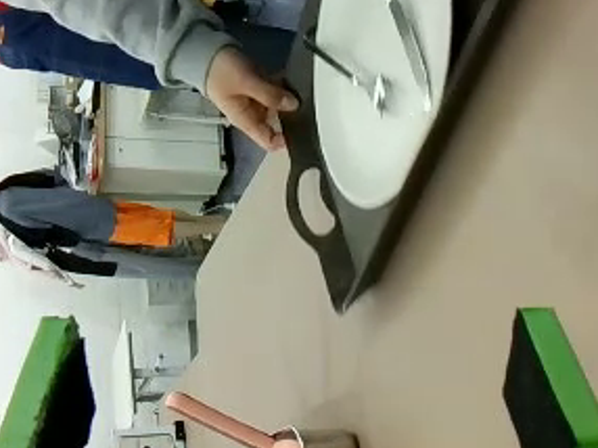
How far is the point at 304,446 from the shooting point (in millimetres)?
635

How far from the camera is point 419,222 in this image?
56.6cm

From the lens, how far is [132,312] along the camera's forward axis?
5184mm

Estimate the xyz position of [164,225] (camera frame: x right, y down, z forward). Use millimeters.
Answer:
(-793, 13, 4436)

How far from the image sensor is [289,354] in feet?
2.82

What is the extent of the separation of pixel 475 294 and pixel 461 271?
0.02 m

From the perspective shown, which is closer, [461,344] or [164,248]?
[461,344]

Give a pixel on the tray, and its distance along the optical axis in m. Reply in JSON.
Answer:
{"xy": [488, 15], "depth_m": 0.432}

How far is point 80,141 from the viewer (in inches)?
180.54

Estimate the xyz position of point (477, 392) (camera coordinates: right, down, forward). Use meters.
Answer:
(0.116, 0.112, 0.484)

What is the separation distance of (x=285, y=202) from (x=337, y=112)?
0.24m

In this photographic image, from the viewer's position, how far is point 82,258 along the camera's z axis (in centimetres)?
462.0

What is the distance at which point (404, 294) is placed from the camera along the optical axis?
58.8 centimetres

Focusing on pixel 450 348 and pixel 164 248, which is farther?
pixel 164 248

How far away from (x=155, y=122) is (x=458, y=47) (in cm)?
433.3

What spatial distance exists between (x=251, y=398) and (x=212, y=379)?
25.0 centimetres

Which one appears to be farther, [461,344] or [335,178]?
[335,178]

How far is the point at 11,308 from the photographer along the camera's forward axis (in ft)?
16.11
